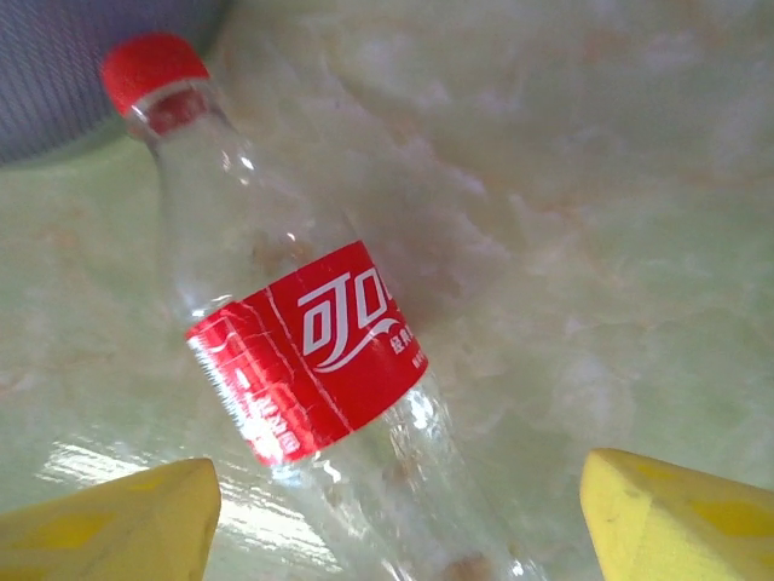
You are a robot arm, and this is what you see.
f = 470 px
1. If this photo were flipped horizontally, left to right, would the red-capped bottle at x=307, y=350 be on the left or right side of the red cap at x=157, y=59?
left
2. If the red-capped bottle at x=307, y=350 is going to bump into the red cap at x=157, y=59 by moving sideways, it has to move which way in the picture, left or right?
left
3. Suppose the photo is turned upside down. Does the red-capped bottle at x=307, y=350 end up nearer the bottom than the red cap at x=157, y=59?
no
